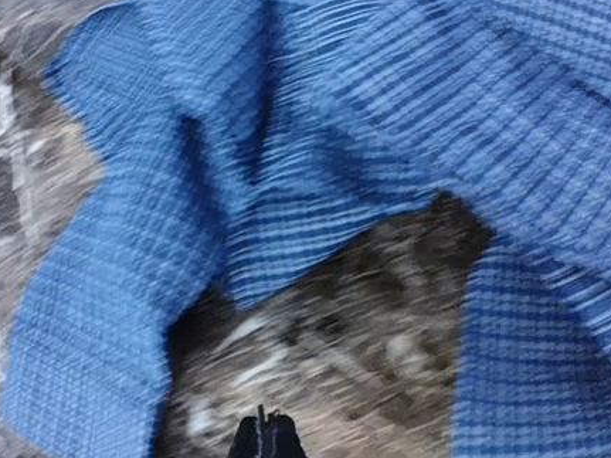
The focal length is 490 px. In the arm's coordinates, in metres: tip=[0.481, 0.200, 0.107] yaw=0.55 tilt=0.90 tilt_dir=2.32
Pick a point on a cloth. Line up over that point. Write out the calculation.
Cloth: pixel (356, 31)
Spot straight below the gripper: (329, 415)
Error right in the image: about 0.026 m
Error up in the image: about 0.131 m
Image right, in the arm's axes = (cos(yaw), sin(yaw)) = (cos(0.55), sin(0.55)) = (0.853, 0.523)
Image up, in the arm's axes = (-sin(yaw), cos(yaw)) = (-0.523, 0.853)
Move = error right * image right + error up * image up = 0.026 * (0.853, 0.523) + 0.131 * (-0.523, 0.853) = (-0.046, 0.125) m
Target = tip + move = (0.481, 0.200) + (-0.046, 0.125) = (0.435, 0.325) m
Length of the move = sqrt((-0.046)^2 + 0.125^2) = 0.133 m
Lined up before the move (within 0.02 m)? 0.133 >= 0.02, so no
